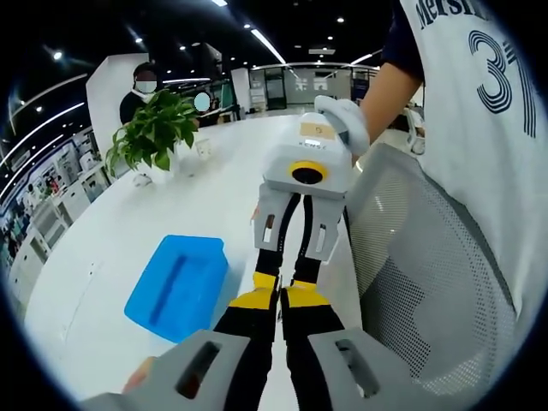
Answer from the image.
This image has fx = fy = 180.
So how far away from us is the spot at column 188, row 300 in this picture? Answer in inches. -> 8.8 inches
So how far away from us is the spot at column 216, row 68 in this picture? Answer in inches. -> 53.1 inches
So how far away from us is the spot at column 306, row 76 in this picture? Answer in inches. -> 184.2 inches
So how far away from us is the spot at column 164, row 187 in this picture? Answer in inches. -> 22.3 inches
